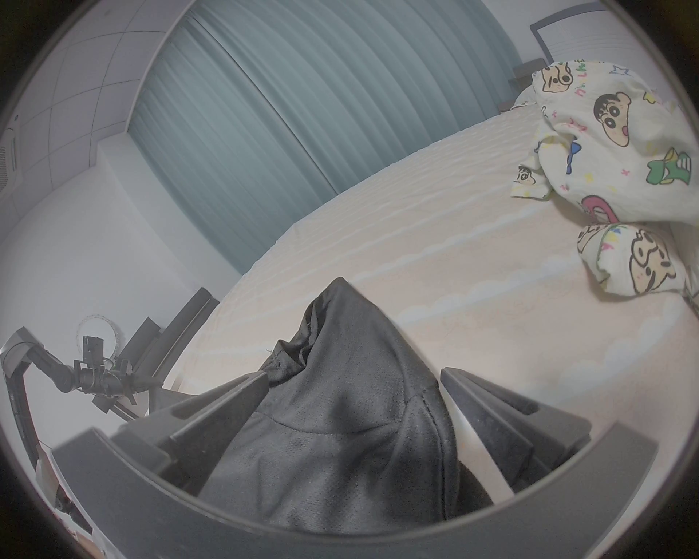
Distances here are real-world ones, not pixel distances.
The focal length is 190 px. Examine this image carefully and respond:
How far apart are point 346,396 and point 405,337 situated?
0.058m

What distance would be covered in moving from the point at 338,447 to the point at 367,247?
24.2cm

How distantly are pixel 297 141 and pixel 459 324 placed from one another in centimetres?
154.1

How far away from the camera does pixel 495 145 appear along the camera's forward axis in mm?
304

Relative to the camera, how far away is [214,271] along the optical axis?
74.49 inches

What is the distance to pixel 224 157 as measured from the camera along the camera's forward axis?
1.278 m

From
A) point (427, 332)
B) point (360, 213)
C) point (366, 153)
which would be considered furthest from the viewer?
point (366, 153)

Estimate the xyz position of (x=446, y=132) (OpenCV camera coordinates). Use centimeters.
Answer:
(63.3, -96.4, 95.1)

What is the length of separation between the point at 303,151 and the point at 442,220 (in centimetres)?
139.2

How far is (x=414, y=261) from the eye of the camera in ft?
0.620

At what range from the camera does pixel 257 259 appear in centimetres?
200.0

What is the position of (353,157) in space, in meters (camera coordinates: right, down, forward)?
(0.031, -0.860, 1.178)

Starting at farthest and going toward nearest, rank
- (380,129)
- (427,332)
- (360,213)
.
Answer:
(380,129) → (360,213) → (427,332)

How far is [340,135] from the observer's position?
3.584 feet

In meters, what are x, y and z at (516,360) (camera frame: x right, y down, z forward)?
(0.089, 0.043, 0.075)

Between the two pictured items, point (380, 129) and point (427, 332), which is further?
point (380, 129)

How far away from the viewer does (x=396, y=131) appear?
1.016 metres

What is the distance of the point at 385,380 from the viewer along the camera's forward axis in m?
0.105

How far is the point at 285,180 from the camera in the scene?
54.17 inches

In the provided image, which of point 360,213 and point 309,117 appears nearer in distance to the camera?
point 360,213

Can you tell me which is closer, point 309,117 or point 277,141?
point 309,117

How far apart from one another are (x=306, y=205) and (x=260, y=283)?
1.167 m

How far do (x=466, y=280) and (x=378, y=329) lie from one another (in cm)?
7.9
